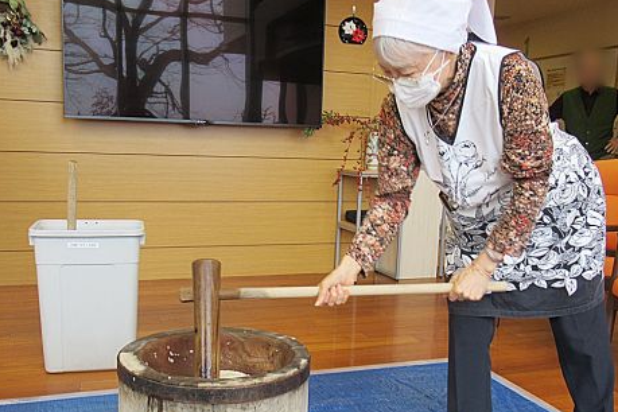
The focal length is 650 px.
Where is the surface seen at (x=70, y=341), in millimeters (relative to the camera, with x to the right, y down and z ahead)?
(-856, 487, 2345)

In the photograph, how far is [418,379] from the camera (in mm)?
2401

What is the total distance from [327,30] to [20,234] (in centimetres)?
218

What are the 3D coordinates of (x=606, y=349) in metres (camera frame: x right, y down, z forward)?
(0.77, 0.37, 1.62)

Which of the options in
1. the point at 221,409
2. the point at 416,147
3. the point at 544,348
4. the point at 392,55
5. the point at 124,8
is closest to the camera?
the point at 221,409

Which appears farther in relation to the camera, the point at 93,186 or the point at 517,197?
the point at 93,186

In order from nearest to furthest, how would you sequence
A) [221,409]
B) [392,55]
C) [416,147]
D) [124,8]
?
[221,409]
[392,55]
[416,147]
[124,8]

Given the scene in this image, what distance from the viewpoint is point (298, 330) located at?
9.69 feet

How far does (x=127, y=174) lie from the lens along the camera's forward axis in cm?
381

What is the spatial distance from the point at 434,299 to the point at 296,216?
108cm

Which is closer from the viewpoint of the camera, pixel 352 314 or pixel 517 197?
pixel 517 197

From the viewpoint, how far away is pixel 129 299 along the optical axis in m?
2.40

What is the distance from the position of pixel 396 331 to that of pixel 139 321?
1.20 metres

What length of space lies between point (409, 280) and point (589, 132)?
5.79 feet

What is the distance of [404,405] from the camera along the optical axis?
2164 mm

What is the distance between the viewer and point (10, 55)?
3484mm

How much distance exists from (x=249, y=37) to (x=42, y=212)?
1.54 metres

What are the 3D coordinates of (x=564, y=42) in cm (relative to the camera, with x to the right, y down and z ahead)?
(258, -165, 647)

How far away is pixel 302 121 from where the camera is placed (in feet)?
13.2

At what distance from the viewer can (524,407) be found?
7.08 ft

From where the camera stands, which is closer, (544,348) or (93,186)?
(544,348)

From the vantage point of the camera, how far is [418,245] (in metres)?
4.05

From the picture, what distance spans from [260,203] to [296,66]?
88 cm
